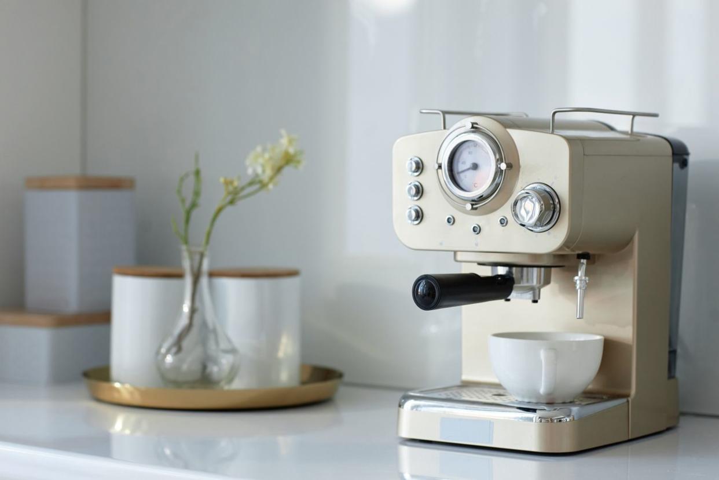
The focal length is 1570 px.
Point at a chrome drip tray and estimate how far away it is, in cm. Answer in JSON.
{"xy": [502, 403], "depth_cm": 145.7}
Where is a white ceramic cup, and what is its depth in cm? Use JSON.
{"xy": [545, 363], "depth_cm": 143.9}
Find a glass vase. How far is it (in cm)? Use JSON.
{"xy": [197, 335], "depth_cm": 173.0}
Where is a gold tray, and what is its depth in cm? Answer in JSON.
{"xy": [214, 397], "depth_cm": 166.1}
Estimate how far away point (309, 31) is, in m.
1.88
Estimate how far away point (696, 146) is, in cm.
162.8
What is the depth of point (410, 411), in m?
1.49
